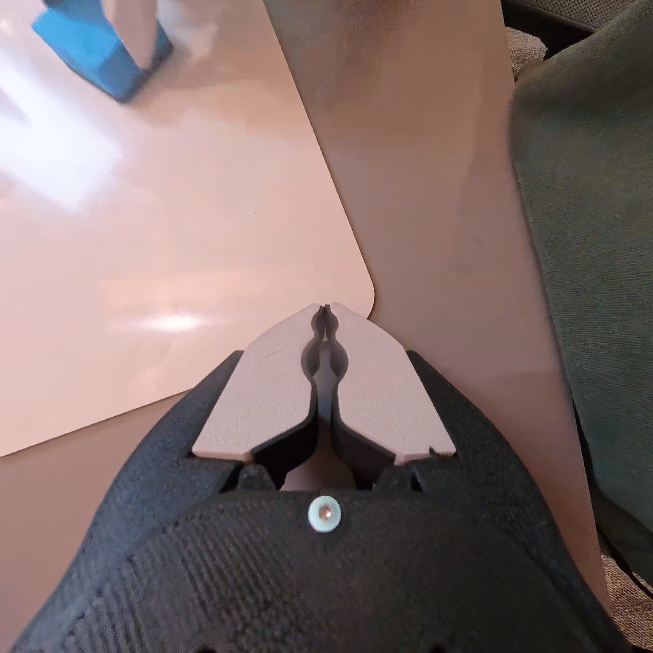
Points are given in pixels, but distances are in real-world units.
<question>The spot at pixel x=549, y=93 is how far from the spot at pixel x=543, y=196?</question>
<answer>roughly 50 millimeters</answer>
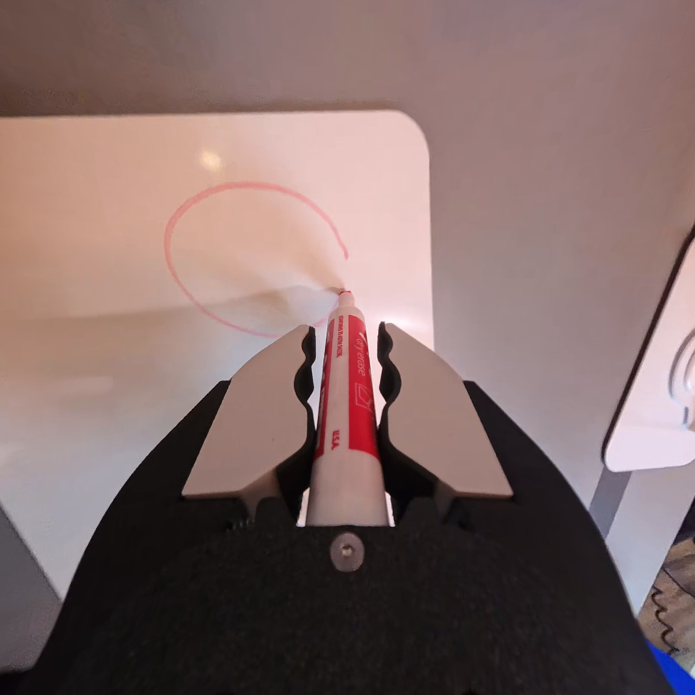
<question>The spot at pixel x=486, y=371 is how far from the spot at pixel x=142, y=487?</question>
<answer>roughly 200 millimeters</answer>
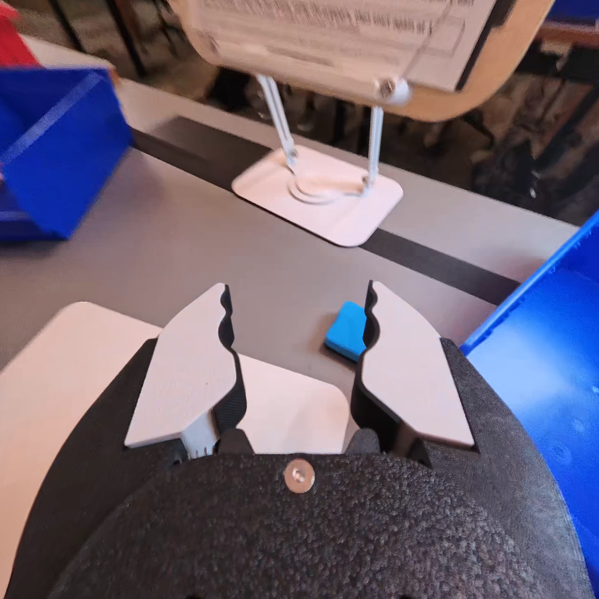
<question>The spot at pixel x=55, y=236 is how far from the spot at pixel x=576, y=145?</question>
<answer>roughly 2462 millimeters</answer>
